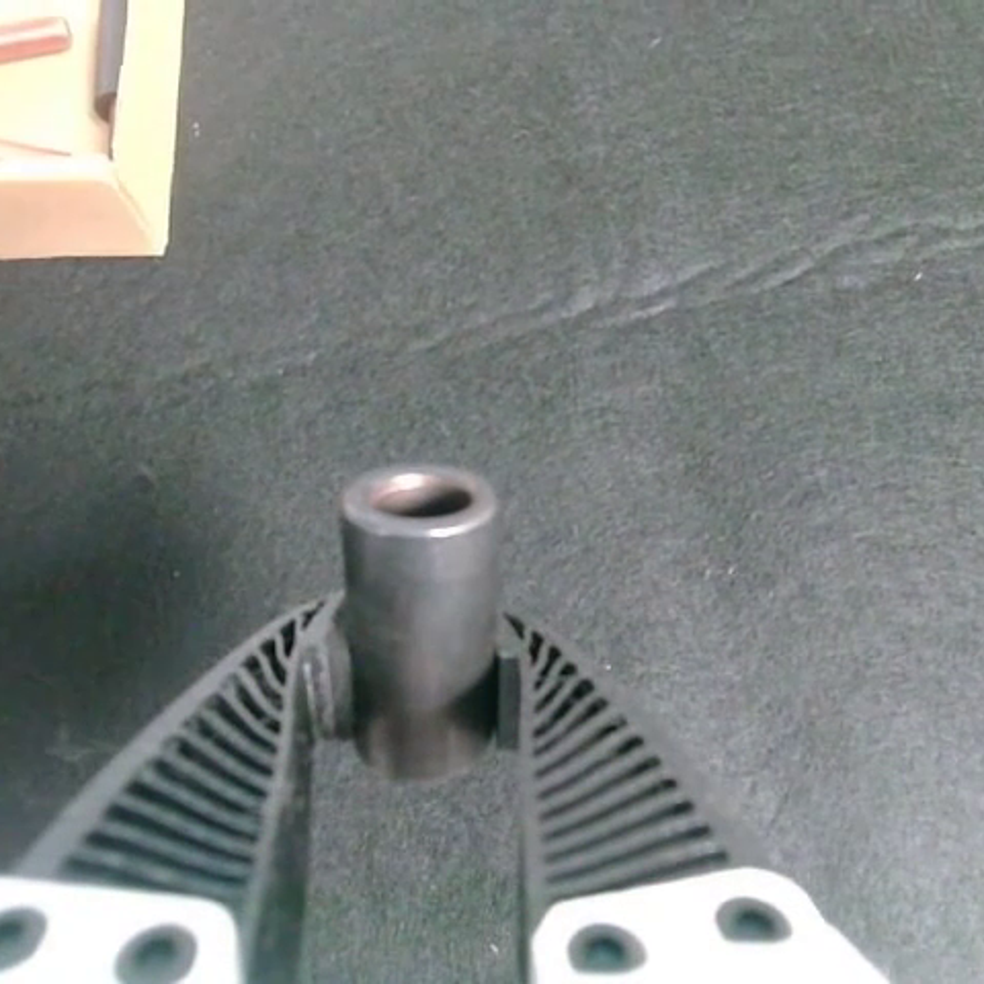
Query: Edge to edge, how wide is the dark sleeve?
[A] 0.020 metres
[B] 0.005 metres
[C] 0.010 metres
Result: A
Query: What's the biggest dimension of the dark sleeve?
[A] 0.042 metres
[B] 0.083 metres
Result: A
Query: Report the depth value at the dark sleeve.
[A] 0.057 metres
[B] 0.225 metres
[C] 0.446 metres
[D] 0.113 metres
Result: D
